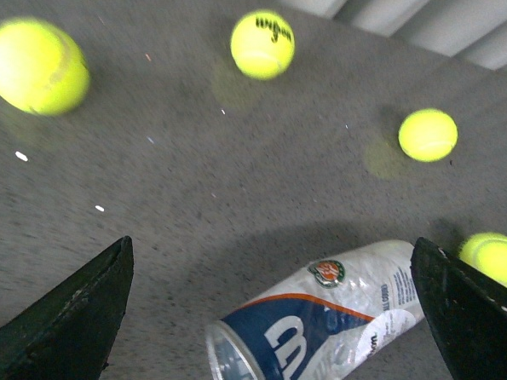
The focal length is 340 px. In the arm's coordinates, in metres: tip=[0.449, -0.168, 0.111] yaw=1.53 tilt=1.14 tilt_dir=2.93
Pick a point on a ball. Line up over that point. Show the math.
Ball: at (32, 64)
Spot straight below the gripper: (152, 342)
Error right in the picture: about -0.125 m
Error up in the picture: about 0.161 m
Picture right, in the arm's axes = (cos(yaw), sin(yaw)) = (cos(1.53), sin(1.53)) = (0.041, 0.999)
Picture up, in the arm's axes = (-sin(yaw), cos(yaw)) = (-0.999, 0.041)
Move = error right * picture right + error up * picture up = -0.125 * (0.041, 0.999) + 0.161 * (-0.999, 0.041) = (-0.166, -0.118) m
Goal = tip + move = (0.449, -0.168) + (-0.166, -0.118) = (0.283, -0.286) m
Length of the move = sqrt((-0.166)^2 + (-0.118)^2) = 0.204 m
Lined up already (within 0.02 m)? 0.204 >= 0.02, so no
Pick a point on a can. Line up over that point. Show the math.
Can: at (315, 326)
Spot straight below the gripper: (152, 342)
Error right in the picture: about 0.098 m
Error up in the picture: about 0.008 m
Picture right, in the arm's axes = (cos(yaw), sin(yaw)) = (cos(1.53), sin(1.53)) = (0.041, 0.999)
Picture up, in the arm's axes = (-sin(yaw), cos(yaw)) = (-0.999, 0.041)
Move = error right * picture right + error up * picture up = 0.098 * (0.041, 0.999) + 0.008 * (-0.999, 0.041) = (-0.004, 0.098) m
Goal = tip + move = (0.449, -0.168) + (-0.004, 0.098) = (0.445, -0.070) m
Length of the move = sqrt((-0.004)^2 + 0.098^2) = 0.098 m
Lined up already (within 0.02 m)? 0.098 >= 0.02, so no
